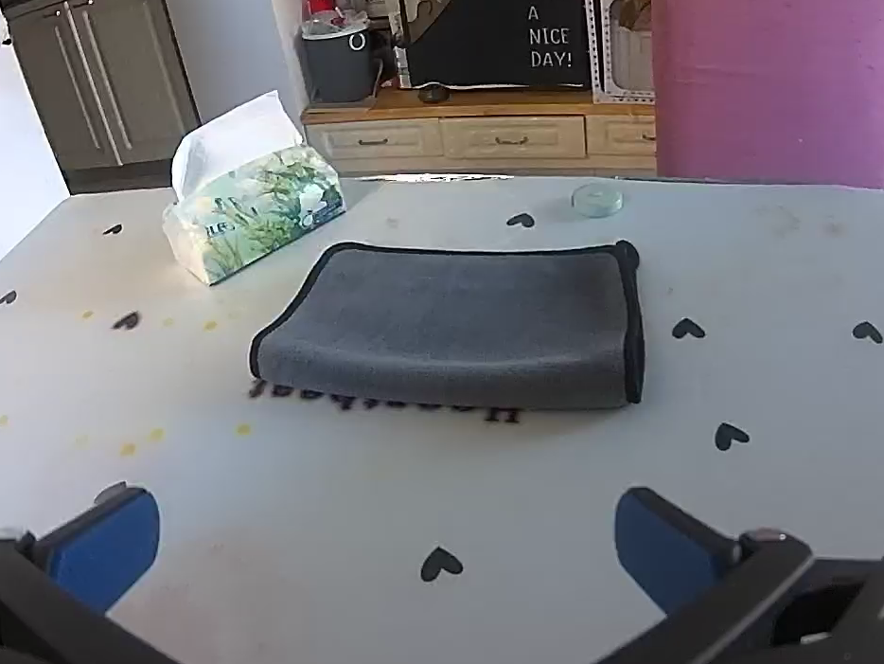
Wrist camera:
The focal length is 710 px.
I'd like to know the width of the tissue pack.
177 millimeters
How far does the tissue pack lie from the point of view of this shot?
683 millimeters
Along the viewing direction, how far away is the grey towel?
540 millimeters
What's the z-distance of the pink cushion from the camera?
1607 millimeters
